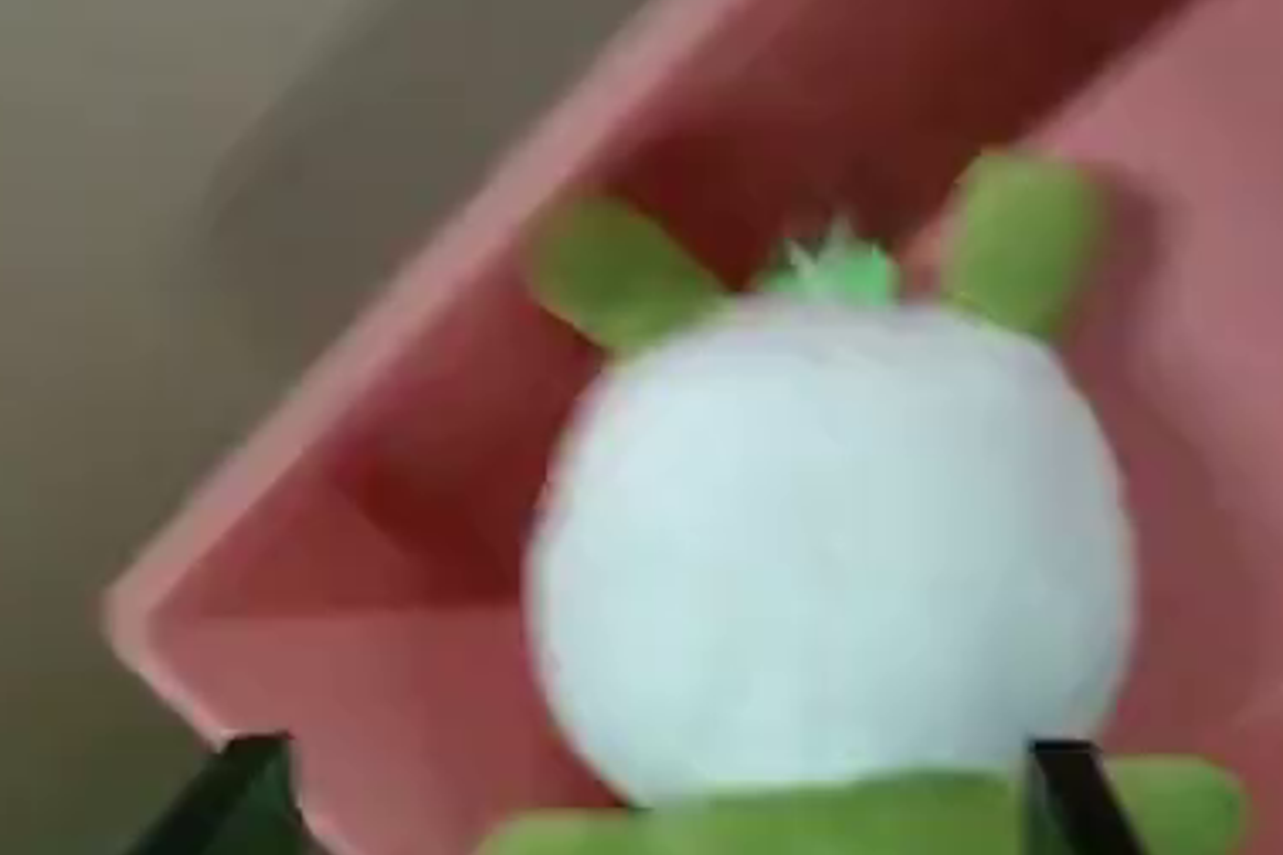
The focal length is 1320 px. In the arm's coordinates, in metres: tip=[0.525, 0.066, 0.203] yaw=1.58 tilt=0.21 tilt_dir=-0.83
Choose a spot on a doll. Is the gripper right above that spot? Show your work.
Doll: at (826, 564)
Going straight down, the gripper lands at: (775, 469)
Gap right in the image ≈ 0.011 m
Gap up in the image ≈ -0.015 m
Image right, in the arm's axes = (cos(yaw), sin(yaw)) = (cos(1.58), sin(1.58)) = (-0.009, 1.000)
Image up, in the arm's axes = (-sin(yaw), cos(yaw)) = (-1.000, -0.009)
Move = gap right × image right + gap up × image up = 0.011 × (-0.009, 1.000) + (-0.015) × (-1.000, -0.009) = (0.015, 0.011) m
Target = tip + move = (0.525, 0.066) + (0.015, 0.011) = (0.540, 0.077) m
Length of the move = √(0.015² + 0.011²) = 0.019 m
Lined up (within 0.02 m)? 0.019 < 0.02, so yes
